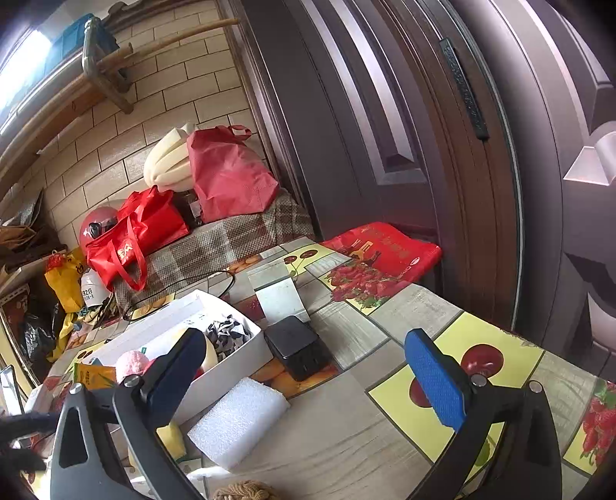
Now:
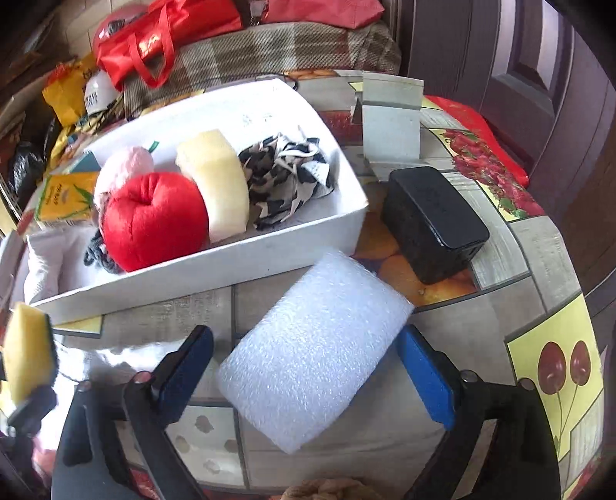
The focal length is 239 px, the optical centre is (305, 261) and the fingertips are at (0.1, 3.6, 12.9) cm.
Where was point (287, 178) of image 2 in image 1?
[228, 339]
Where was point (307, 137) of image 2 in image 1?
[226, 316]
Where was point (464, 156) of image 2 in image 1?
[341, 285]
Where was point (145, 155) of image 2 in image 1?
[142, 356]
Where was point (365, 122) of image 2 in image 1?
[261, 301]
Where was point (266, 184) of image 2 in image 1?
[219, 346]
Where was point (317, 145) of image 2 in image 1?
[233, 318]
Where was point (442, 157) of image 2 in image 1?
[324, 296]
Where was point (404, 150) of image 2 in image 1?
[292, 307]
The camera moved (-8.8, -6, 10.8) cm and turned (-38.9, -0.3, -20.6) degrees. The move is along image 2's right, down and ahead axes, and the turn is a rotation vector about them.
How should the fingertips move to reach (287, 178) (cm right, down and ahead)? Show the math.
Match in image 1: (228, 339)
Lens distortion: too large to triangulate
Depth by eye ≈ 13.9 cm
Right of the camera ≈ -1.1 cm
Down from the camera ≈ -5.0 cm
From the fingertips = (right, down, depth) − fingertips = (-1.1, -5.0, 13.9) − (0.1, 3.6, 12.9) = (-1.2, -8.6, 1.0) cm
Between the fingers? no
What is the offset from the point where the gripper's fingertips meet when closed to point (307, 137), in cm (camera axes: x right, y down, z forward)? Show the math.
Match in image 1: (226, 316)
Lens distortion: too large to triangulate
Depth by eye ≈ 17.9 cm
Right of the camera ≈ 0.2 cm
Down from the camera ≈ -10.3 cm
From the fingertips = (right, down, depth) − fingertips = (0.2, -10.3, 17.9) − (0.1, 3.6, 12.9) = (0.1, -13.9, 5.0) cm
Between the fingers? no
